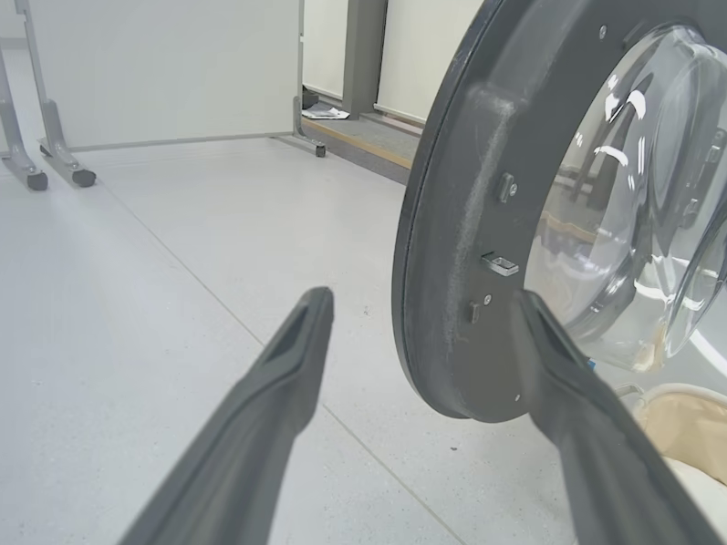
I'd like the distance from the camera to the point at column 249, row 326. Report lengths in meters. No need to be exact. 0.96 m
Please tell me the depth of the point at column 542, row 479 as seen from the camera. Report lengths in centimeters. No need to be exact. 65 cm
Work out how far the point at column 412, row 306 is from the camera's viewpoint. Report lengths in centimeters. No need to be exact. 26 cm
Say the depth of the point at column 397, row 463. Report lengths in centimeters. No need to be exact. 68 cm
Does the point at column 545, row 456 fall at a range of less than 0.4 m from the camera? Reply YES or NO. NO
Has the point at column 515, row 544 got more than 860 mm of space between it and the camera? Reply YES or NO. NO
